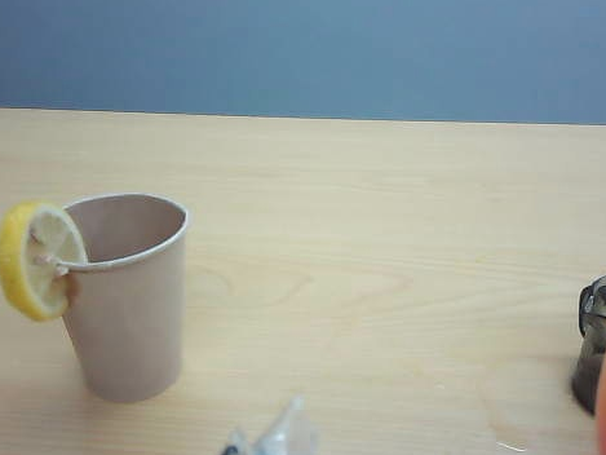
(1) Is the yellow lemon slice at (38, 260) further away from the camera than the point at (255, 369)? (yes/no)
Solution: no
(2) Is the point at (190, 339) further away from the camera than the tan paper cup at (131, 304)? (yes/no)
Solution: yes
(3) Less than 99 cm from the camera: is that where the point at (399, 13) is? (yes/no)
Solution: yes
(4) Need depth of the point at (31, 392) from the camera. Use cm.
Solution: Somewhere near 31.9 cm.
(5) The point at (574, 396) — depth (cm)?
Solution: It's roughly 32.0 cm from the lens.
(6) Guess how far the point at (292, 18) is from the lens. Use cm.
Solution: 69.3 cm, roughly.
